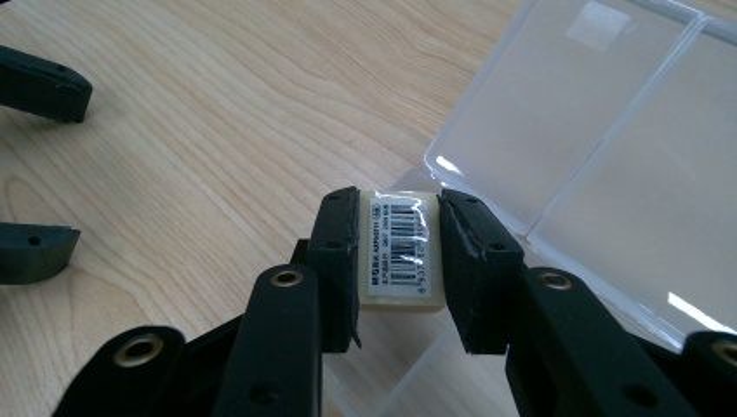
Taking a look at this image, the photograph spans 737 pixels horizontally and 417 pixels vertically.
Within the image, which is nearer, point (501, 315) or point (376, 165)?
point (501, 315)

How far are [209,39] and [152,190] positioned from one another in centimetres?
9.7

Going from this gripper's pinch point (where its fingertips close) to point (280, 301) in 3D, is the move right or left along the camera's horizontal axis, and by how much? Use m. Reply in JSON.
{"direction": "left", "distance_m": 0.024}

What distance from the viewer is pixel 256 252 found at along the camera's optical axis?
13.6 cm

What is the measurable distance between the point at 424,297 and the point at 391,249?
1.4 centimetres

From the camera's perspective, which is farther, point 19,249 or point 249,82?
point 249,82

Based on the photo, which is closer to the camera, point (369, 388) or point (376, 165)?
point (369, 388)

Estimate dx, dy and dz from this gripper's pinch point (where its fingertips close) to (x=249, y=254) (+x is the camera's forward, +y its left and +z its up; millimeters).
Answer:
(23, 51, -10)

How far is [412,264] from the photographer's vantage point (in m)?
0.089

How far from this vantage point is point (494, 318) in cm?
7.6

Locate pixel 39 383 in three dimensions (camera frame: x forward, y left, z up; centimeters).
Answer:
(11.4, 9.9, -5.3)

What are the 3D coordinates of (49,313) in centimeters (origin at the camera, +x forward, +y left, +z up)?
(12.5, 10.6, -3.5)

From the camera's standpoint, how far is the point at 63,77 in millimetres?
153

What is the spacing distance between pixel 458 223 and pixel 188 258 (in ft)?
0.326

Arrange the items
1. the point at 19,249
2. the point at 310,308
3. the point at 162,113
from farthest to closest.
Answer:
the point at 162,113
the point at 19,249
the point at 310,308

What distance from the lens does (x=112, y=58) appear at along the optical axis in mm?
193

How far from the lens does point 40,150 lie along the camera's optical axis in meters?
0.162

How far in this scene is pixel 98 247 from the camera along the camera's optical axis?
0.450 ft

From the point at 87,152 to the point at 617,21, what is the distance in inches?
7.90

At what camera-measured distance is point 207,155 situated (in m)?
0.159

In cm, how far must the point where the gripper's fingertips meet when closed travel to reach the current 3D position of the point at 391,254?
2.3

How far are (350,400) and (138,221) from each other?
0.102m

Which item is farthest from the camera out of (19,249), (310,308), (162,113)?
(162,113)

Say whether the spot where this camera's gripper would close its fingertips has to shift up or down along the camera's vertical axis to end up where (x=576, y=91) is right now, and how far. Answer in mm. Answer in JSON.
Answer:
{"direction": "up", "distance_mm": 43}

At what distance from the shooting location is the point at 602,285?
12.9cm

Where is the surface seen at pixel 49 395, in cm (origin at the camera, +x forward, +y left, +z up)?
(11.2, 9.5, -5.6)

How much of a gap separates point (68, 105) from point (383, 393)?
0.173m
